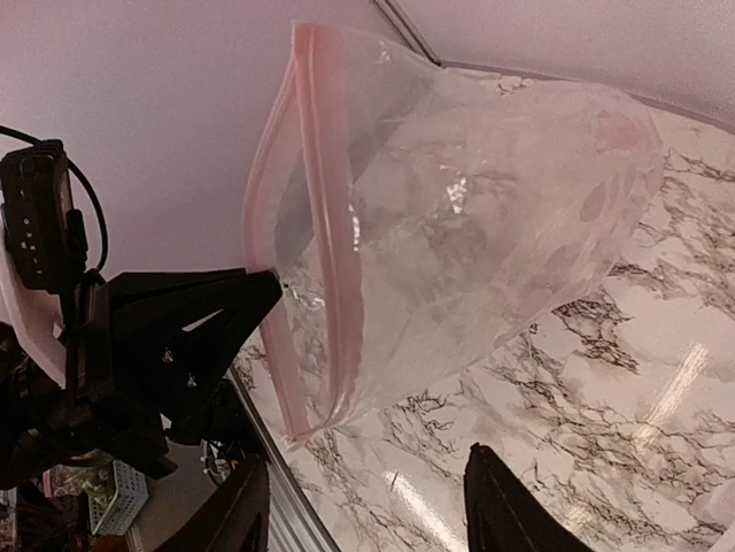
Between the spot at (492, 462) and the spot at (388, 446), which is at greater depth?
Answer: the spot at (388, 446)
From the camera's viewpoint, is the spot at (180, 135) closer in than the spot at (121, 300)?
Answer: no
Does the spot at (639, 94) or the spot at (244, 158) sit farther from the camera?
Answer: the spot at (244, 158)
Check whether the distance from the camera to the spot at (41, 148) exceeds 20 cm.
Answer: no
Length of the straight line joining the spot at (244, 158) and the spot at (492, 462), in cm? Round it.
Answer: 67 cm
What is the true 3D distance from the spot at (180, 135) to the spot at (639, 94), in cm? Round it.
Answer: 70 cm
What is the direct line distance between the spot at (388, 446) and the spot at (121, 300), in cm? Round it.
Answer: 38 cm
